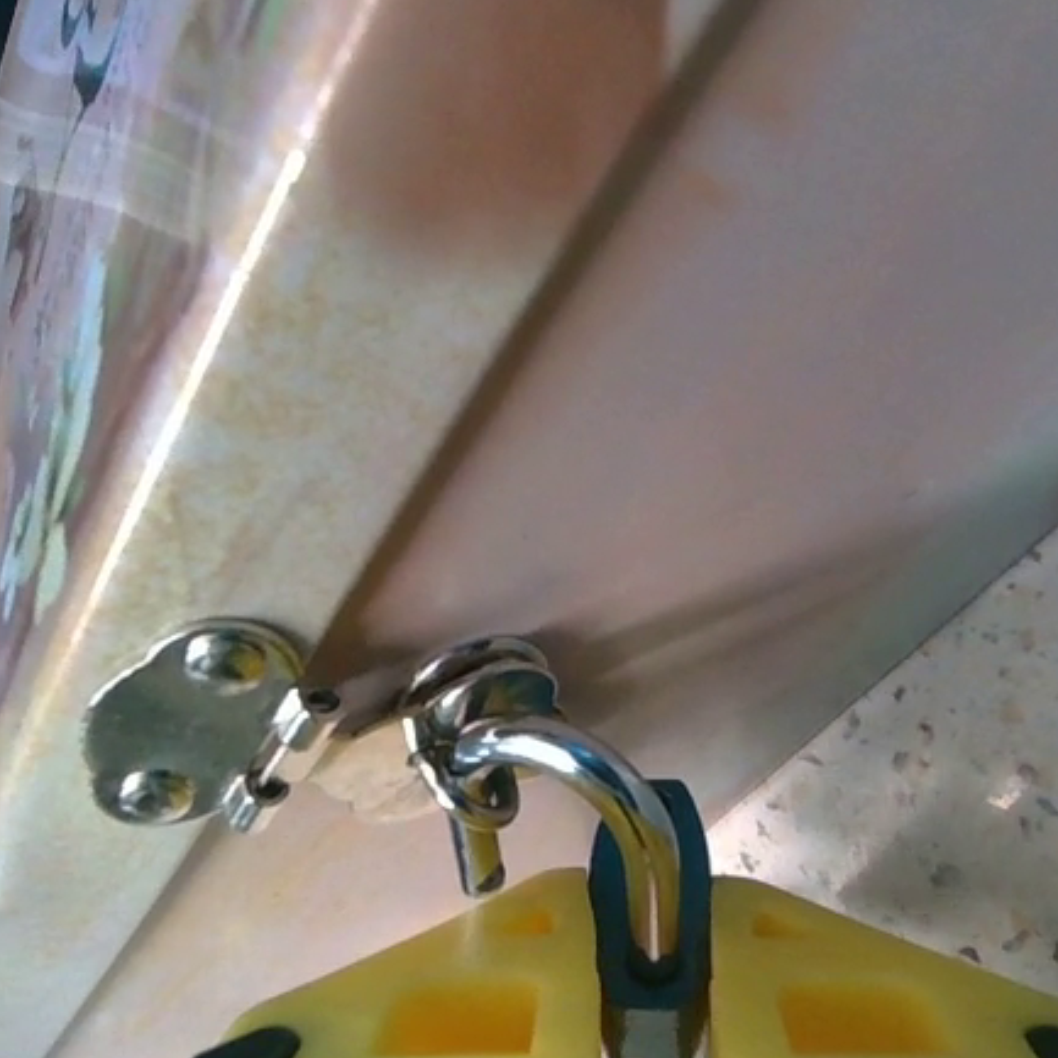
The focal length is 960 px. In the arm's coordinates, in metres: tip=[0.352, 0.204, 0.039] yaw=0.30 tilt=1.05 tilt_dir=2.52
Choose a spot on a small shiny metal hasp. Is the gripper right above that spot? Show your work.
Small shiny metal hasp: at (189, 712)
Going straight down, the gripper lands at: (846, 915)
Error right in the image ≈ 0.001 m
Error up in the image ≈ 0.016 m
Image right, in the arm's axes = (cos(yaw), sin(yaw)) = (cos(0.30), sin(0.30)) = (0.955, 0.296)
Image up, in the arm's axes = (-sin(yaw), cos(yaw)) = (-0.296, 0.955)
Move = error right × image right + error up × image up = 0.001 × (0.955, 0.296) + 0.016 × (-0.296, 0.955) = (-0.004, 0.016) m
New position = tip + move = (0.352, 0.204) + (-0.004, 0.016) = (0.348, 0.220) m
Length of the move = √((-0.004)² + 0.016²) = 0.016 m
Lined up (within 0.02 m)? 0.016 < 0.02, so yes
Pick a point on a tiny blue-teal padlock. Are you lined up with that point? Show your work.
Tiny blue-teal padlock: at (670, 905)
Going straight down, the gripper lands at: (846, 915)
Error right in the image ≈ 0.013 m (measured parallel to the ground, though from here the point appears left of the landing spot)
Error up in the image ≈ 0.002 m
Image right, in the arm's axes = (cos(yaw), sin(yaw)) = (cos(0.30), sin(0.30)) = (0.955, 0.296)
Image up, in the arm's axes = (-sin(yaw), cos(yaw)) = (-0.296, 0.955)
Move = error right × image right + error up × image up = 0.013 × (0.955, 0.296) + 0.002 × (-0.296, 0.955) = (0.012, 0.006) m
New position = tip + move = (0.352, 0.204) + (0.012, 0.006) = (0.364, 0.210) m
Length of the move = √(0.012² + 0.006²) = 0.013 m
Lined up (within 0.02 m)? 0.013 < 0.02, so yes
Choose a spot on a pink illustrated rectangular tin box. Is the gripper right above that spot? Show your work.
Pink illustrated rectangular tin box: at (885, 343)
Going straight down, the gripper lands at: (846, 915)
Error right in the image ≈ 0.038 m
Error up in the image ≈ 0.042 m
Image right, in the arm's axes = (cos(yaw), sin(yaw)) = (cos(0.30), sin(0.30)) = (0.955, 0.296)
Image up, in the arm's axes = (-sin(yaw), cos(yaw)) = (-0.296, 0.955)
Move = error right × image right + error up × image up = 0.038 × (0.955, 0.296) + 0.042 × (-0.296, 0.955) = (0.024, 0.051) m
New position = tip + move = (0.352, 0.204) + (0.024, 0.051) = (0.376, 0.255) m
Length of the move = √(0.024² + 0.051²) = 0.056 m
Lined up (within 0.02 m)? 0.056 ≥ 0.02, so no
